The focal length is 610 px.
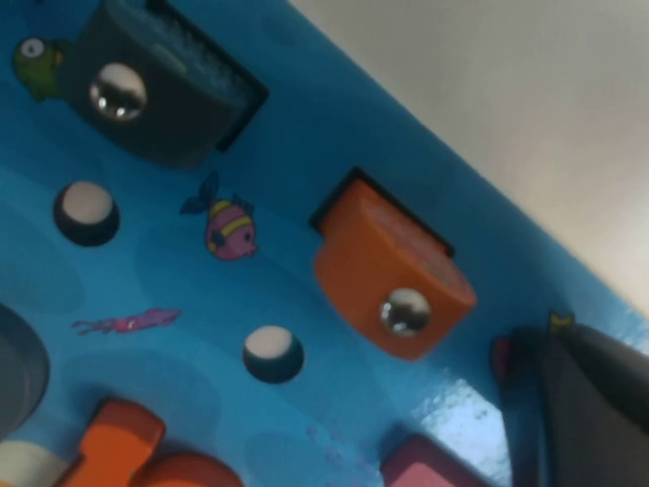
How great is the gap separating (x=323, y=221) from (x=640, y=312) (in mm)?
65

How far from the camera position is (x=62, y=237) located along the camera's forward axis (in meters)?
0.123

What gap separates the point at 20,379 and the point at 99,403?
16 millimetres

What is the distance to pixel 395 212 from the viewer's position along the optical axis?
113mm

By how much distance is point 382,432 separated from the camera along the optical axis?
0.130m

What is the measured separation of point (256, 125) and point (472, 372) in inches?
2.58

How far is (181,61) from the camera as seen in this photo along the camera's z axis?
0.275 feet

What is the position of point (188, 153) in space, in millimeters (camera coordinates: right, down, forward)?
(-18, -14, 87)

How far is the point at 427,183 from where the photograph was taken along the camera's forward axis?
116 millimetres

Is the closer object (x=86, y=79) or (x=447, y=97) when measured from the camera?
(x=86, y=79)

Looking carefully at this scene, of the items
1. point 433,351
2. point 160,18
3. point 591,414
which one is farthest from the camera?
point 433,351

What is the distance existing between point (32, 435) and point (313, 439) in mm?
61

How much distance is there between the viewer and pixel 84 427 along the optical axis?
133 millimetres

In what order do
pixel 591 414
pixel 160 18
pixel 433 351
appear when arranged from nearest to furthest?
1. pixel 591 414
2. pixel 160 18
3. pixel 433 351

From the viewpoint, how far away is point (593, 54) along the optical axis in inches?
4.45

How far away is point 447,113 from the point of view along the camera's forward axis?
117 mm

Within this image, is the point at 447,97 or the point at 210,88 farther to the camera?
the point at 447,97

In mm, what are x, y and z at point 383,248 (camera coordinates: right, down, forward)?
(10, 0, 86)

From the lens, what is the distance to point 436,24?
0.369 feet

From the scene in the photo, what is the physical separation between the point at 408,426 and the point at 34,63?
10.2cm

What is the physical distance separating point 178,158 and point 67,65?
19 mm

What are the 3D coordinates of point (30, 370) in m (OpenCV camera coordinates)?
(-0.058, 0.024, 0.125)

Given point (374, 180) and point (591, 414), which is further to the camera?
point (374, 180)
